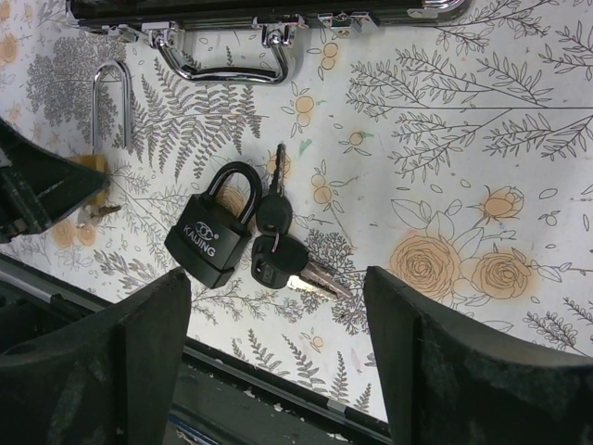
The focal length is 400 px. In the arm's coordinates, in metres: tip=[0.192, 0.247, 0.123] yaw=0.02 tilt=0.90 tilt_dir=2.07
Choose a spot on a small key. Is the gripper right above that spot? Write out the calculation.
Small key: at (273, 213)
Going straight down, the gripper lands at: (374, 237)
Offset right in the picture: about -0.069 m
Offset up in the picture: about 0.013 m
Picture right, in the arm's axes = (cos(yaw), sin(yaw)) = (cos(0.02), sin(0.02)) = (1.000, 0.020)
Picture up, in the arm's axes = (-sin(yaw), cos(yaw)) = (-0.020, 1.000)
Move = offset right * picture right + offset up * picture up = -0.069 * (1.000, 0.020) + 0.013 * (-0.020, 1.000) = (-0.069, 0.012) m
New position = tip + move = (0.192, 0.247) + (-0.069, 0.012) = (0.123, 0.259) m
Distance to move = sqrt((-0.069)^2 + 0.012^2) = 0.070 m
Lined up (within 0.02 m)? 0.070 >= 0.02, so no
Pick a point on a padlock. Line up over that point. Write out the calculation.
Padlock: at (208, 238)
Going straight down, the gripper lands at: (374, 237)
Offset right in the picture: about -0.111 m
Offset up in the picture: about -0.004 m
Picture right, in the arm's axes = (cos(yaw), sin(yaw)) = (cos(0.02), sin(0.02)) = (1.000, 0.020)
Picture up, in the arm's axes = (-sin(yaw), cos(yaw)) = (-0.020, 1.000)
Move = offset right * picture right + offset up * picture up = -0.111 * (1.000, 0.020) + (-0.004) * (-0.020, 1.000) = (-0.111, -0.006) m
New position = tip + move = (0.192, 0.247) + (-0.111, -0.006) = (0.081, 0.241) m
Distance to move = sqrt((-0.111)^2 + (-0.006)^2) = 0.111 m
Lined up before the move (within 0.02 m)? 0.111 >= 0.02, so no
